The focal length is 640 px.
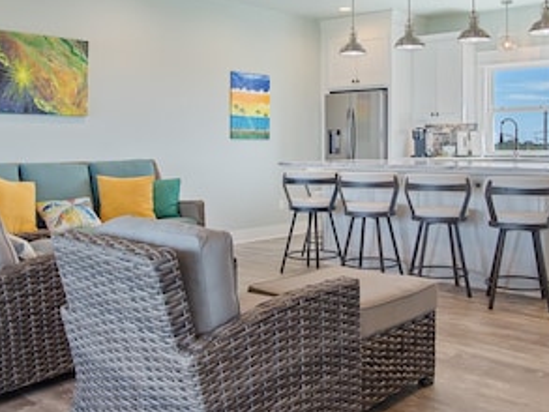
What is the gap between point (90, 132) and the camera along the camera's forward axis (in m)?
6.05

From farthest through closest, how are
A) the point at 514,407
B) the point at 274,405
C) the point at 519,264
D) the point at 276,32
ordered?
the point at 276,32, the point at 519,264, the point at 514,407, the point at 274,405

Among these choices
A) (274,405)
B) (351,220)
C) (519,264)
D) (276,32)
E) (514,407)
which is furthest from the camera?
(276,32)

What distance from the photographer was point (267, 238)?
7.57 meters

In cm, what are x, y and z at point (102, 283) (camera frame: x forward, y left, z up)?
(204, 52, -24)

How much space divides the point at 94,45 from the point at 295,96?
8.80ft

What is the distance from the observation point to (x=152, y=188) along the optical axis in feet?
18.9

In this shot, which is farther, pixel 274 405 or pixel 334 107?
pixel 334 107

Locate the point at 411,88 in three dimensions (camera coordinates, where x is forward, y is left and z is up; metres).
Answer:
(7.69, -1.70, 1.45)

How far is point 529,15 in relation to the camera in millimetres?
7002

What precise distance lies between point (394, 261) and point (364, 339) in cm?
300

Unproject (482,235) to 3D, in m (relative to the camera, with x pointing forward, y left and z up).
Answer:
(4.86, -1.62, -0.22)

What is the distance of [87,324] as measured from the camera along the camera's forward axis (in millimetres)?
2206

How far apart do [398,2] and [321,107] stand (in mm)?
1765

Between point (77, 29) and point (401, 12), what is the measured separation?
3.66 meters

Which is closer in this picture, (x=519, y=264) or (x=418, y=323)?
(x=418, y=323)

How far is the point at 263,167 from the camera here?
7596 millimetres

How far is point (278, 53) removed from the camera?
7629 millimetres

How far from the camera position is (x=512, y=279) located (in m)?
4.80

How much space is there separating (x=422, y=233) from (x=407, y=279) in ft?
6.98

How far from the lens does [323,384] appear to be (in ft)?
7.34

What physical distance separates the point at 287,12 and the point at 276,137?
151 centimetres

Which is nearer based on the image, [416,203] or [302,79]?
[416,203]
